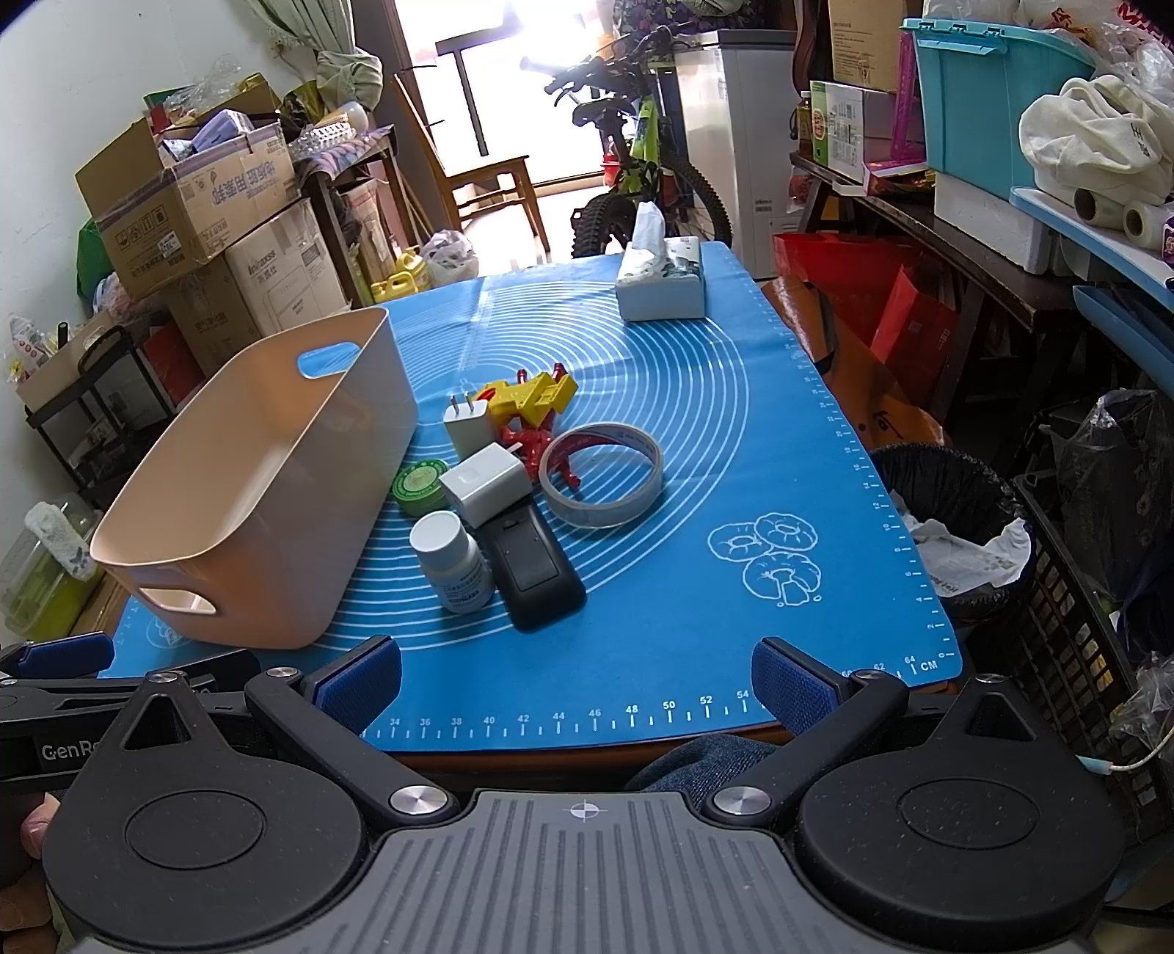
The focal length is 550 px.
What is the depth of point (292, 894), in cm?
3.8
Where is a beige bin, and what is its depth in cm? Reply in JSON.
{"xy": [238, 528], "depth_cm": 25.6}
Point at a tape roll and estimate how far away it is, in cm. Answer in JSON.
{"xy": [621, 511], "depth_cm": 35.8}
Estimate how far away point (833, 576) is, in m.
0.307
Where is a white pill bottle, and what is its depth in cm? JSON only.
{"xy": [450, 558], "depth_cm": 30.6}
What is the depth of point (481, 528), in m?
0.367
